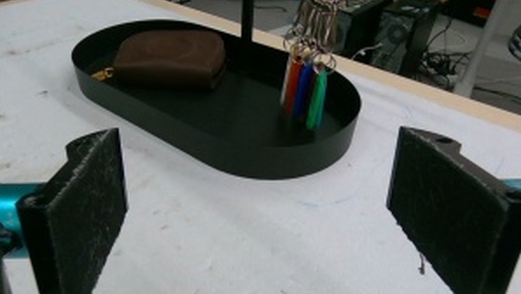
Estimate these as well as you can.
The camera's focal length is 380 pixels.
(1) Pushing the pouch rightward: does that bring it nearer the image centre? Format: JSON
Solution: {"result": "yes"}
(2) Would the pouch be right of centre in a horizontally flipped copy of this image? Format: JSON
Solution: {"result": "yes"}
